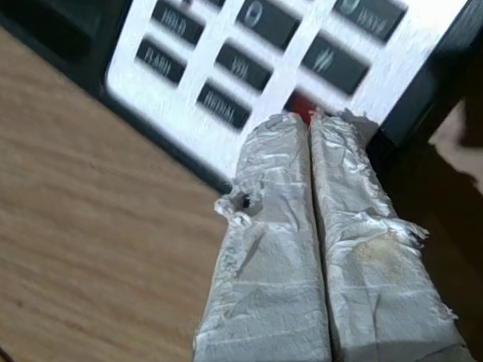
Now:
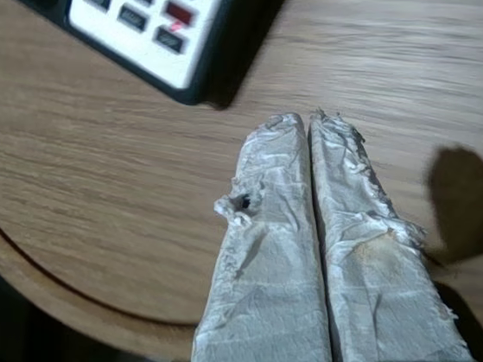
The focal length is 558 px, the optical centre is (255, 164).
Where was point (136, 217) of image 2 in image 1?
[187, 350]
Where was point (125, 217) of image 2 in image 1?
[171, 347]
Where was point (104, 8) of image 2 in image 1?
[172, 81]
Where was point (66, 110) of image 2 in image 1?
[84, 187]
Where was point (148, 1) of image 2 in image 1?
[254, 85]
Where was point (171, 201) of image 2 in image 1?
hidden
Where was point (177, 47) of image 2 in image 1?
hidden
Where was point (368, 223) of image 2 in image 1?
on the gripper
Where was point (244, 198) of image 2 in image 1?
on the gripper
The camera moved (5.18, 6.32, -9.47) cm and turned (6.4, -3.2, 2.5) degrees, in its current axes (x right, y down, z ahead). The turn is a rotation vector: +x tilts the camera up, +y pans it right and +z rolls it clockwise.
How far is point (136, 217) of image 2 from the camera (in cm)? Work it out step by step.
Match in image 1: (187, 350)
Lens distortion: small
With the camera's turn undone = (187, 350) rotated by (-6.4, 3.2, -2.5) degrees = (226, 423)
Parallax in y = 423 - 217 = 206 px
Pixels from centre = 423 - 164 = 259 px
Depth = (focal length · move down - pixels from centre · move ahead) / parallax = (558 · 6.32 - 259 · (-9.47)) / 206 = (3526.56 - (-2452.73)) / 206 = 5979.29 / 206 = 29.0 cm
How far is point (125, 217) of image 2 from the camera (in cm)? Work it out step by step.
Match in image 1: (171, 347)
Lens distortion: small
With the camera's turn undone = (171, 347) rotated by (-6.4, 3.2, -2.5) degrees = (209, 420)
Parallax in y = 420 - 217 = 203 px
Pixels from centre = 420 - 164 = 256 px
Depth = (focal length · move down - pixels from centre · move ahead) / parallax = (558 · 6.32 - 256 · (-9.47)) / 203 = (3526.56 - (-2424.32)) / 203 = 5950.88 / 203 = 29.3 cm
